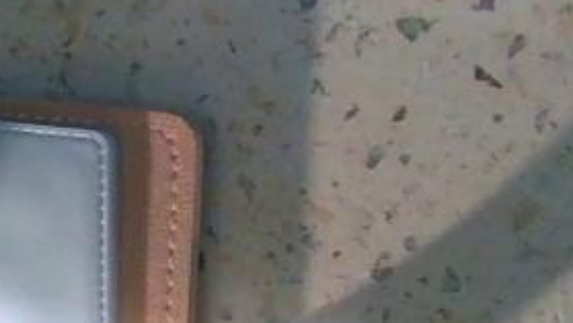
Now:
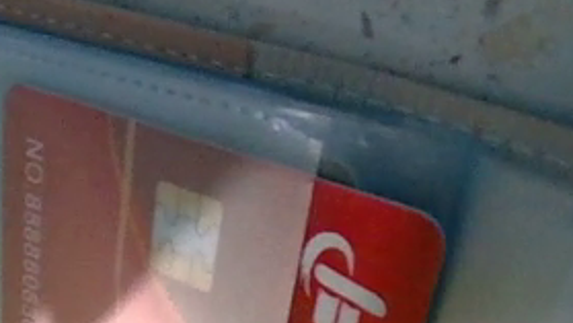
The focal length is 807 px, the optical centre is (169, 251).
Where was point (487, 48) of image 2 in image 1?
out of view
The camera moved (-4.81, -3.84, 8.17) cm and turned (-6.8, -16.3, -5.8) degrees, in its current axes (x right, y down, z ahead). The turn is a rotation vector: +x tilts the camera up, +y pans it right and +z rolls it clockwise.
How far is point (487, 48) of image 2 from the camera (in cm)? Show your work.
In image 1: out of view, so can't triangulate
Depth ≈ 7.3 cm
